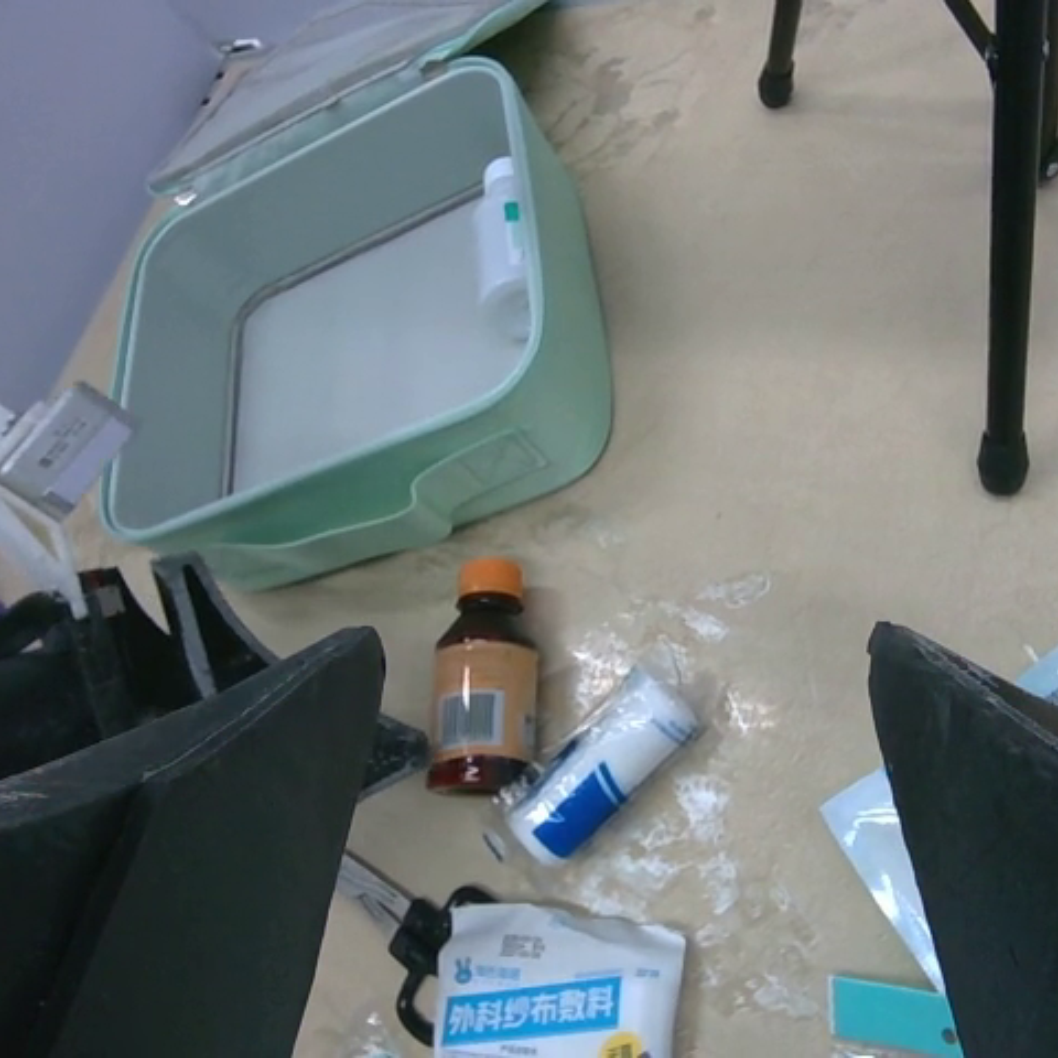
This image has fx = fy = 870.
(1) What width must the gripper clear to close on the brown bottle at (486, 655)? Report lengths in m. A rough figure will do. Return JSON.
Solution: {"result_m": 0.04}
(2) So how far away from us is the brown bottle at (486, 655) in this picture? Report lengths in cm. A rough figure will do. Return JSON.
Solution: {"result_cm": 36}
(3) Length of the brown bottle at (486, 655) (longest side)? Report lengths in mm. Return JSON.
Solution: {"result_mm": 100}
